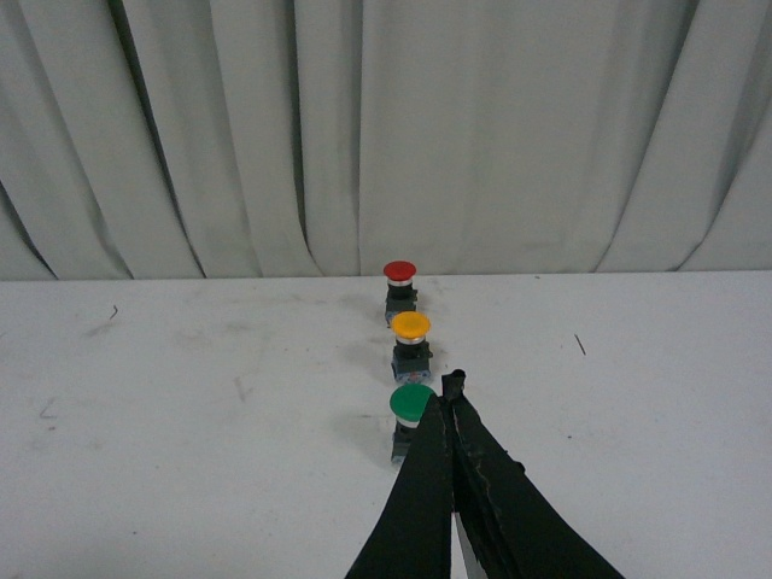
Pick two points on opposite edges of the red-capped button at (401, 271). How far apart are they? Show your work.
Physical span ≈ 3.6 cm
Edges: (384, 271), (415, 271)
Apparent span = 415 − 384 = 31 px
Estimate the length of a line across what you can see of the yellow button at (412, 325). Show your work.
Physical span ≈ 3.7 cm
Edges: (391, 325), (430, 325)
Apparent span = 430 − 391 = 39 px
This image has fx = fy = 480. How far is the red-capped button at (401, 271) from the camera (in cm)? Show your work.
Distance = focal length × physical span / apparent span = 480 × 3.6 / 31 = 55.7 cm
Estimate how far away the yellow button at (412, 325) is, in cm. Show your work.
Distance = focal length × physical span / apparent span = 480 × 3.7 / 39 = 45.5 cm
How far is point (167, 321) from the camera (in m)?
0.612
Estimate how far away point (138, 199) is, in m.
0.615
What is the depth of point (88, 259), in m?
0.677
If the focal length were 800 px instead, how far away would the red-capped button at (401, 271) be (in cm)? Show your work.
Distance = focal length × physical span / apparent span = 800 × 3.6 / 31 = 92.9 cm
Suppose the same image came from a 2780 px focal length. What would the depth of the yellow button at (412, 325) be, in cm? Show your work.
Distance = focal length × physical span / apparent span = 2780 × 3.7 / 39 = 263.7 cm
